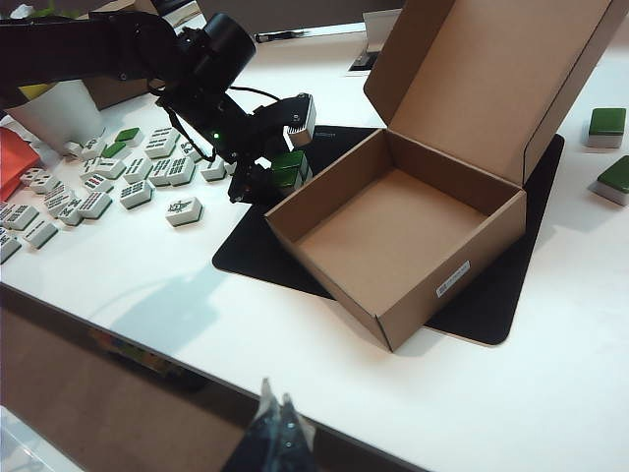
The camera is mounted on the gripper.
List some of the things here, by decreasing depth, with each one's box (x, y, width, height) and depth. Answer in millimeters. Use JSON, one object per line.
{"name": "open cardboard box", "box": [266, 0, 363, 350], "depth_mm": 470}
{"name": "black mat", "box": [212, 126, 352, 219], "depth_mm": 409}

